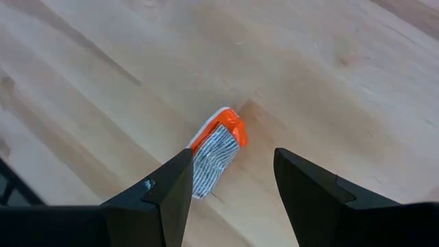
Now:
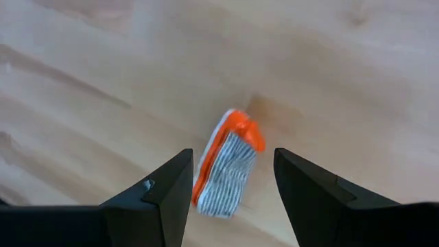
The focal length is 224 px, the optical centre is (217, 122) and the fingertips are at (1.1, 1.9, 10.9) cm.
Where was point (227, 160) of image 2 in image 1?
[212, 147]
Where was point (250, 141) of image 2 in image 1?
[236, 136]
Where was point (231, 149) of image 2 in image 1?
[218, 138]
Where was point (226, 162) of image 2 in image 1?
[211, 149]
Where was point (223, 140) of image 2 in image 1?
[214, 129]
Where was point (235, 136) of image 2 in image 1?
[225, 129]
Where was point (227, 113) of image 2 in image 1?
[221, 109]
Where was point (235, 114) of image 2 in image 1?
[228, 111]
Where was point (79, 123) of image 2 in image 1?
[87, 87]
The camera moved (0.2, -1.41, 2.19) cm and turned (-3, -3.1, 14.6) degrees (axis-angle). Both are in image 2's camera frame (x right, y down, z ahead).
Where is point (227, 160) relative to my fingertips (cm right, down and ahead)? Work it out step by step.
In image 1: (212, 147)
Lens distortion: small
With the camera's turn undone = (212, 147) rotated by (3, 3.1, -14.6) degrees = (229, 134)
Parallax in y = 134 - 160 = -26 px
Pixels from centre = 134 - 122 = 12 px
Depth = (focal length * move down - pixels from centre * move ahead) / parallax = (224 * (-1.41) - 12 * 2.19) / (-26) = (-315.84 - 26.28) / (-26) = -342.12 / (-26) = 13.2 cm
Right of the camera = (x - centre x) * depth / focal length = (227 - 217) * 13.2 / 224 = 0.6 cm
Down from the camera = (y - centre y) * depth / focal length = (160 - 122) * 13.2 / 224 = 2.2 cm
Offset = (right, down, depth) - fingertips = (0.6, 2.2, 13.2) - (1.1, 1.9, 10.9) = (-0.5, 0.3, 2.3) cm
Would the fingertips close on that exact spot? no
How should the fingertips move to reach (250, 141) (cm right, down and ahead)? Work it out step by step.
In image 1: (236, 136)
Lens distortion: small
With the camera's turn undone = (236, 136) rotated by (3, 3.1, -14.6) degrees = (250, 118)
Parallax in y = 118 - 141 = -23 px
Pixels from centre = 118 - 122 = -4 px
Depth = (focal length * move down - pixels from centre * move ahead) / parallax = (224 * (-1.41) - (-4) * 2.19) / (-23) = (-315.84 - (-8.76)) / (-23) = -307.08 / (-23) = 13.4 cm
Right of the camera = (x - centre x) * depth / focal length = (250 - 217) * 13.4 / 224 = 2.0 cm
Down from the camera = (y - centre y) * depth / focal length = (141 - 122) * 13.4 / 224 = 1.1 cm
Offset = (right, down, depth) - fingertips = (2.0, 1.1, 13.4) - (1.1, 1.9, 10.9) = (0.9, -0.8, 2.5) cm
Would the fingertips close on that exact spot? no
